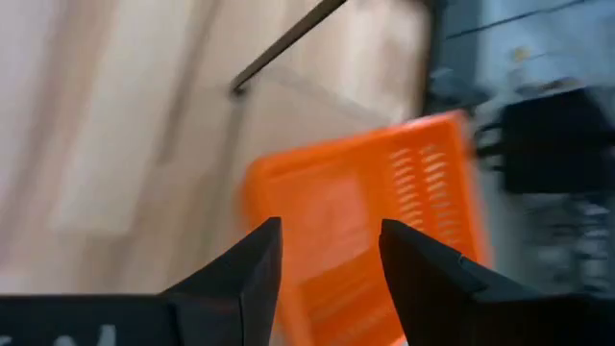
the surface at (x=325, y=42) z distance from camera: 0.295 metres
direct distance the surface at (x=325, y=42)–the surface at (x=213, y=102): 0.130 metres
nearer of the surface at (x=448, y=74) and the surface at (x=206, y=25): the surface at (x=206, y=25)
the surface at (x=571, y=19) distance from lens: 2.800 metres
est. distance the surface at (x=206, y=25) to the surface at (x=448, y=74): 0.259 metres
